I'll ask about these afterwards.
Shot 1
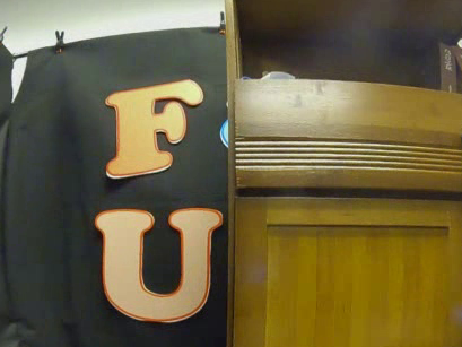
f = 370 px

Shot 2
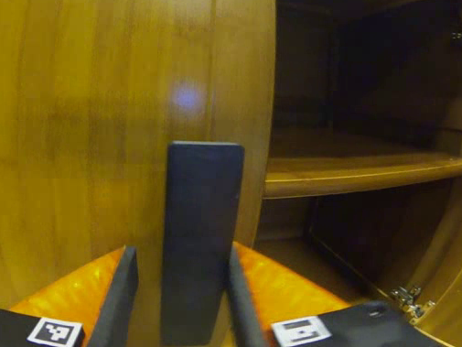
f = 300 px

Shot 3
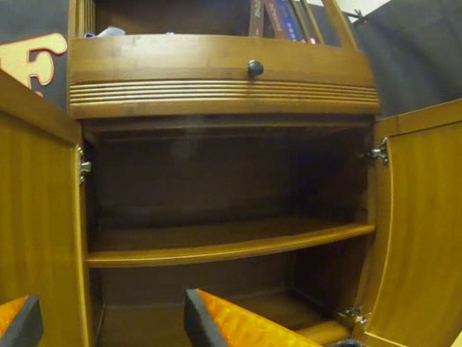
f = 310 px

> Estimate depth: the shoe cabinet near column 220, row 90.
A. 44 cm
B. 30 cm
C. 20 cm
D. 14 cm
A
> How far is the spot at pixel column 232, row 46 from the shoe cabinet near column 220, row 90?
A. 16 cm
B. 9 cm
B
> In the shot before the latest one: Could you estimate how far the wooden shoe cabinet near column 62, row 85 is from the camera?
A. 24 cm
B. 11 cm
B
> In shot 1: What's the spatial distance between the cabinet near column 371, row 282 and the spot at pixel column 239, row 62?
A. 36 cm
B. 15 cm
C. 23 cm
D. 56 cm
A
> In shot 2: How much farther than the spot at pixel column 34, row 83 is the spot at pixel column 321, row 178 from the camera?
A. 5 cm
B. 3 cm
A
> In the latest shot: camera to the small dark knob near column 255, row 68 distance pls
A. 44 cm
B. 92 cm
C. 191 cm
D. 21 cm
A
